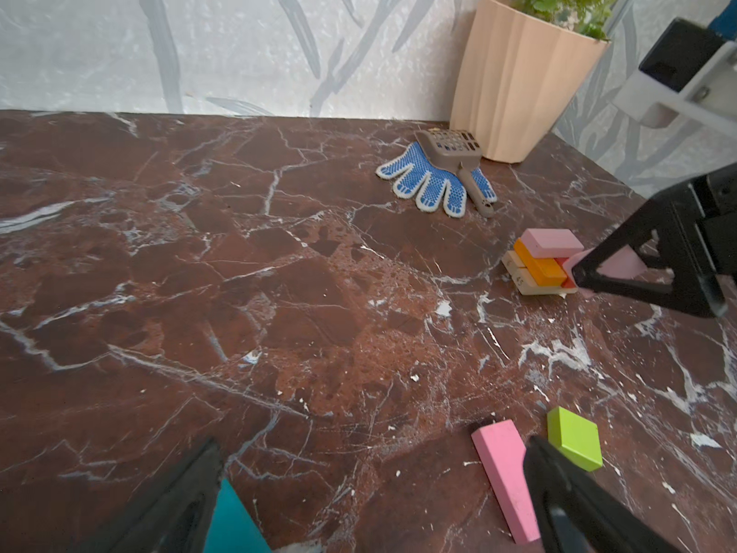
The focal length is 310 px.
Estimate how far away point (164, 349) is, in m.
0.215
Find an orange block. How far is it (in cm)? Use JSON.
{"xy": [545, 269], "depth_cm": 32.5}
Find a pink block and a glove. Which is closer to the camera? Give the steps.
Pink block: pixel (548, 243), depth ≈ 32.9 cm
Glove: pixel (437, 185), depth ≈ 43.5 cm
Depths: 32.9 < 43.5
Closer to the camera: pink block
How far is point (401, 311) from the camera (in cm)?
28.3
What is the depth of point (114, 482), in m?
0.165
